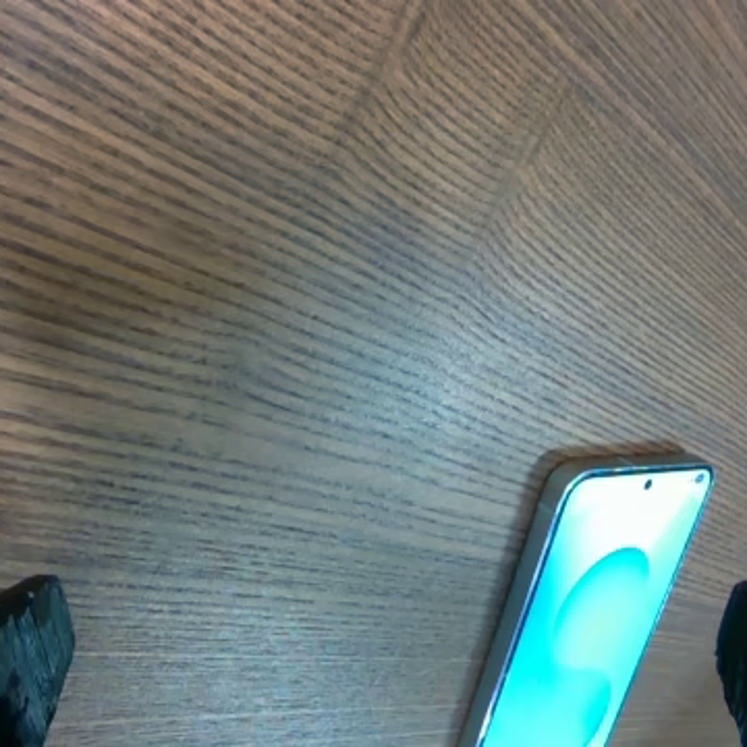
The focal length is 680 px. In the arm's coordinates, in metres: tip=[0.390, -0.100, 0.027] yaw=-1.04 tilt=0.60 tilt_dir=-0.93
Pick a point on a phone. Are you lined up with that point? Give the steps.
Phone: at (619, 509)
Where the gripper would land if lowered straight down: (276, 481)
Gap right in the image ≈ 0.095 m
Gap up in the image ≈ -0.036 m
Image right, in the arm's axes = (cos(yaw), sin(yaw)) = (cos(-1.04), sin(-1.04)) = (0.506, -0.862)
Image up, in the arm's axes = (-sin(yaw), cos(yaw)) = (0.862, 0.506)
Move = gap right · image right + gap up · image up = 0.095 · (0.506, -0.862) + (-0.036) · (0.862, 0.506) = (0.017, -0.100) m
Goal = tip + move = (0.390, -0.100) + (0.017, -0.100) = (0.407, -0.200) m
Distance to move = √(0.017² + (-0.100)²) = 0.101 m
Lined up (within 0.02 m)? 0.101 ≥ 0.02, so no
